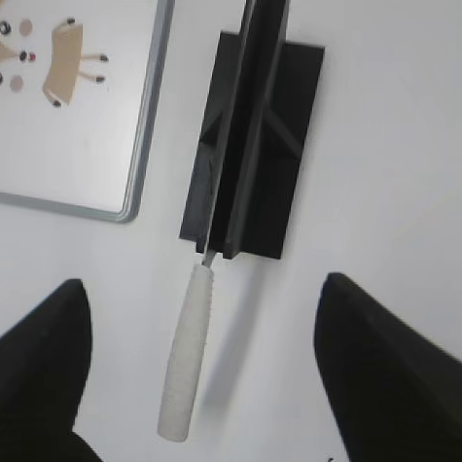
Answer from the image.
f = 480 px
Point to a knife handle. x=189, y=355
